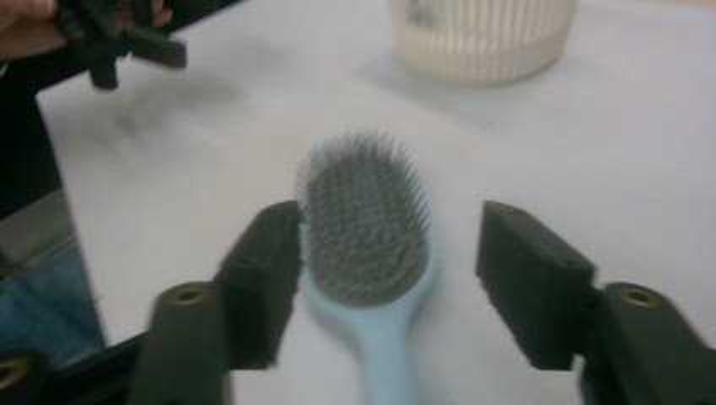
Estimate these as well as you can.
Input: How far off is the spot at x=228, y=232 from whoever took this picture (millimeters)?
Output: approx. 241 mm
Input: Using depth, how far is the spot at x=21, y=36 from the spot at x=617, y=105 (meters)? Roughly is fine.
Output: approx. 0.46 m
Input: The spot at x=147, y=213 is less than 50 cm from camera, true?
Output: yes
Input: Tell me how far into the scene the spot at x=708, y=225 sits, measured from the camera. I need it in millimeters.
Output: approx. 178 mm
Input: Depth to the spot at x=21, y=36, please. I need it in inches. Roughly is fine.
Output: approx. 12 in
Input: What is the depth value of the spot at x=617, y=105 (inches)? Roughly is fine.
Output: approx. 10 in
